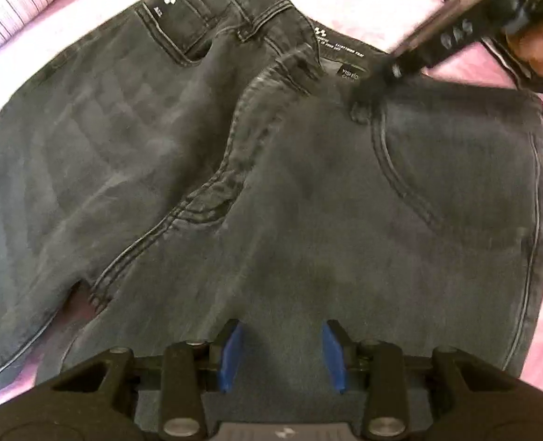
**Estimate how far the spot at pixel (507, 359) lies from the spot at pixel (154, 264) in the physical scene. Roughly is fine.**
That's roughly 227 millimeters.

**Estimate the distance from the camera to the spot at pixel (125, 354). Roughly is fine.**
Looks like 78 millimeters.

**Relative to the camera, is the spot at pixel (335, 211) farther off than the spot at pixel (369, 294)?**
Yep

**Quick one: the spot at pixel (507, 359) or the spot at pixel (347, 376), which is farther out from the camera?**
The spot at pixel (507, 359), by depth.

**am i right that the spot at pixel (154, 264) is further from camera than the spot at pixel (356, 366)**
Yep

